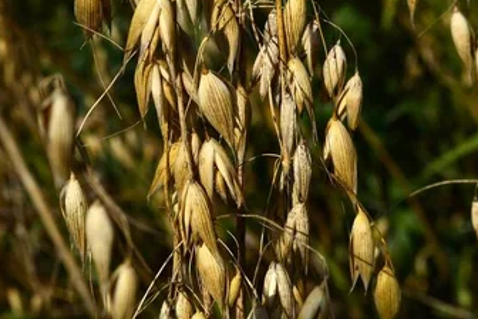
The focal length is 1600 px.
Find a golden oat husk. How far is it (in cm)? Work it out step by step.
Location: (59, 131)
Edge pixels: (57, 80), (60, 188)
Apparent size = √((60 − 57)² + (188 − 80)²) = 108 px
Actual size ≈ 2.4 cm
Depth = focal length × actual size ÷ apparent size = 1600 × 2.4 ÷ 108 = 35.6 cm
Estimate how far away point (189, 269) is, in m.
0.42
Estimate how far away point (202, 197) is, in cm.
40.2
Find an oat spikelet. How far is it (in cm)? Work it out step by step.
Location: (100, 241)
Edge pixels: (97, 201), (104, 296)
Apparent size = √((104 − 97)² + (296 − 201)²) = 95 px
Actual size ≈ 2.2 cm
Depth = focal length × actual size ÷ apparent size = 1600 × 2.2 ÷ 95 = 37.1 cm
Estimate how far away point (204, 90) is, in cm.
41.0
